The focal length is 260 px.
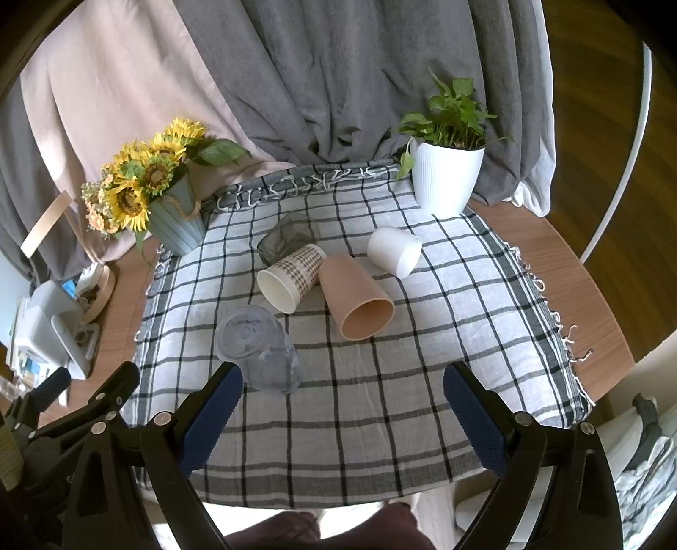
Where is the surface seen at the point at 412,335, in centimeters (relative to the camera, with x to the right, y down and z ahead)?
(9.5, 6.0, 34.1)

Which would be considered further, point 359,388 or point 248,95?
point 248,95

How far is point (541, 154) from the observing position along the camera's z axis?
393mm

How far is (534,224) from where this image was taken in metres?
0.462

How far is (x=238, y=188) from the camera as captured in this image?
1.831 ft

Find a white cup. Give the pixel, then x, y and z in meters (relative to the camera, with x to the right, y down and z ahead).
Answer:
[393, 252], at (0.073, -0.054, 0.361)

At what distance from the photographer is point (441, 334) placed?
33.5 cm

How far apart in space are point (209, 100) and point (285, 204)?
1.028ft

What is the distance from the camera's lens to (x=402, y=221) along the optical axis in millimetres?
481

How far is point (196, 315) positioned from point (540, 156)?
30.37 inches

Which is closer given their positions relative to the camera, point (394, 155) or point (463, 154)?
point (463, 154)

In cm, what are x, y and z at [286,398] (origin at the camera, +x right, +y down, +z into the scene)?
(-7.0, 13.6, 30.6)

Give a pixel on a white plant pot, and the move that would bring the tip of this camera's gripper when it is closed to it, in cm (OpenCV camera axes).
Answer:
(446, 182), offset (18.5, -23.0, 28.2)

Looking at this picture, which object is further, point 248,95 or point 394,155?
point 394,155

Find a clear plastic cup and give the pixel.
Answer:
[258,347]

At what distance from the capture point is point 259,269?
17.55 inches

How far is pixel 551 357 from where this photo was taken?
28.2 cm

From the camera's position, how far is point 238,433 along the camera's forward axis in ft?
0.917

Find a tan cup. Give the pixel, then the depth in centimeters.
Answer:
[356,301], 30.0 centimeters

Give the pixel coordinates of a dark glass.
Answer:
(285, 240)

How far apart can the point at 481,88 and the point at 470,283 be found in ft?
1.293

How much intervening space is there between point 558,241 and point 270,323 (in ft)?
1.950

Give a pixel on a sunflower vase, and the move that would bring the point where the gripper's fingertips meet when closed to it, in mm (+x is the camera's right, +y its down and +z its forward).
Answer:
(169, 212), offset (-333, -187, 275)
